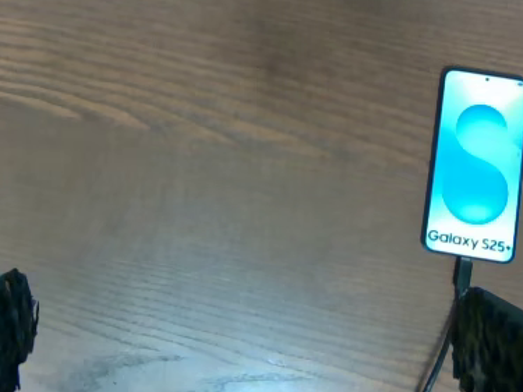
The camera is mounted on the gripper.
How far apart are the jaw tips and the phone?
Options: 25.9 inches | 13.4 inches
Answer: 13.4 inches
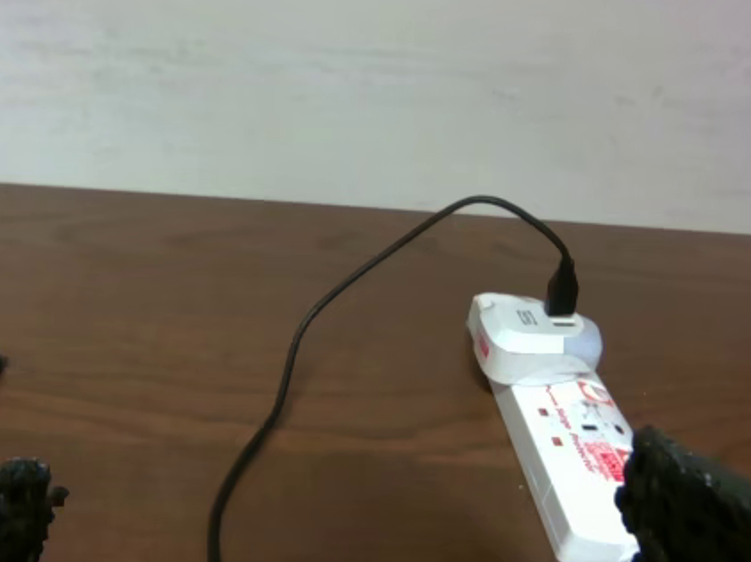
How far apart are the jaw tips and the power strip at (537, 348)?
Options: 5.1 inches | 11.2 inches | 3.5 inches | 7.6 inches
Answer: 11.2 inches
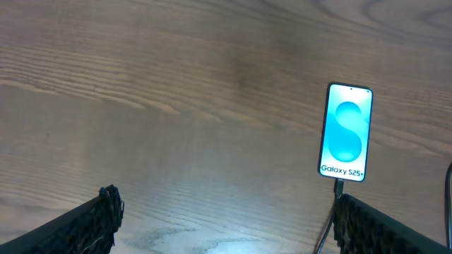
How far apart are the jaw tips and the phone?
Options: 13.6 inches | 6.2 inches
Answer: 13.6 inches
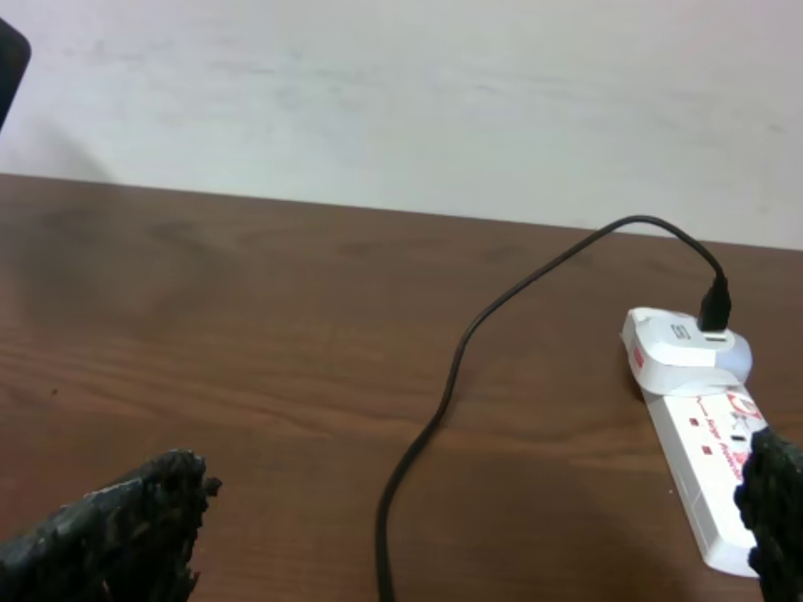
How far apart are the jaw tips and the power strip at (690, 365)?
Options: 28.2 inches | 17.7 inches | 44.7 inches | 11.2 inches
Answer: 11.2 inches
